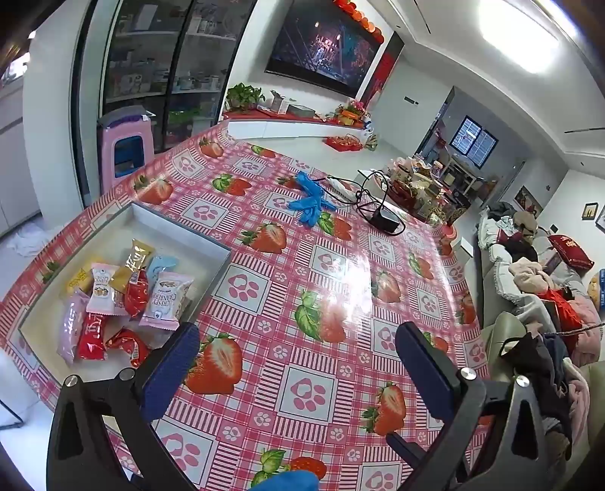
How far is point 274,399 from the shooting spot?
0.237 metres

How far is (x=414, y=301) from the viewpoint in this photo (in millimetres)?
435

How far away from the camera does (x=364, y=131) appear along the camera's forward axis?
124.98 inches

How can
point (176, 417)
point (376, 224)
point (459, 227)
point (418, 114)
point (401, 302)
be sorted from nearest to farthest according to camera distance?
point (176, 417) → point (401, 302) → point (376, 224) → point (459, 227) → point (418, 114)

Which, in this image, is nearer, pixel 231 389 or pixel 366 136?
pixel 231 389

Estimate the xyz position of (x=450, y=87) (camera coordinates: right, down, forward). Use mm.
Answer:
(3251, -3621, 3085)

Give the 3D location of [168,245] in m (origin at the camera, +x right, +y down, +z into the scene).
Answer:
(-0.197, -0.019, 0.318)

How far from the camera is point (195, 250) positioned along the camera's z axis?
0.323 m

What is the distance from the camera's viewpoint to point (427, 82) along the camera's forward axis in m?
3.245

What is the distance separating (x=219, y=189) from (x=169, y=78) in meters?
1.279

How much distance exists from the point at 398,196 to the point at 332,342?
1.217 m

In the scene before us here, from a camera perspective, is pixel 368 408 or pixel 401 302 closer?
pixel 368 408

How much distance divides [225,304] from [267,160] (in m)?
0.474

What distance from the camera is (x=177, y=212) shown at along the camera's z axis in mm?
377

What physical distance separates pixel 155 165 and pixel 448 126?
6.970 metres

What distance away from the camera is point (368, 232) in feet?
1.788

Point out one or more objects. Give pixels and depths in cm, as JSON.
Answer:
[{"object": "grey tray", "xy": [224, 264], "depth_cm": 30.8}]

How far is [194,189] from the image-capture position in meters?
0.433
